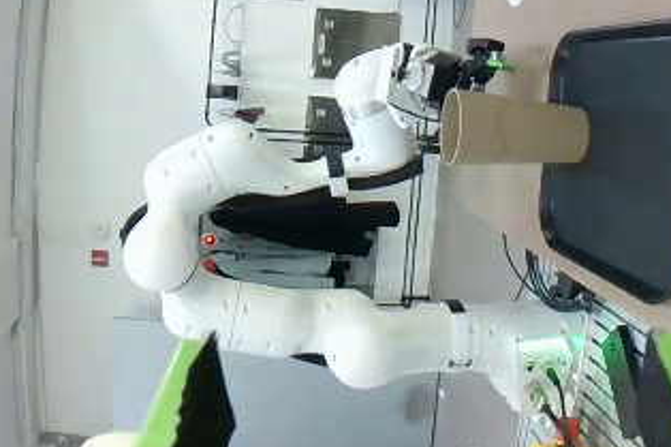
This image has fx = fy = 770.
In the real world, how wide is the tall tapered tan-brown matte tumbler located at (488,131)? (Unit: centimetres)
6.9 cm
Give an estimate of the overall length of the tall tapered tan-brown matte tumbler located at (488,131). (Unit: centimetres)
16.8 cm
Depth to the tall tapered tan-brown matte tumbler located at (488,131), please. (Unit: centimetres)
81.9 cm
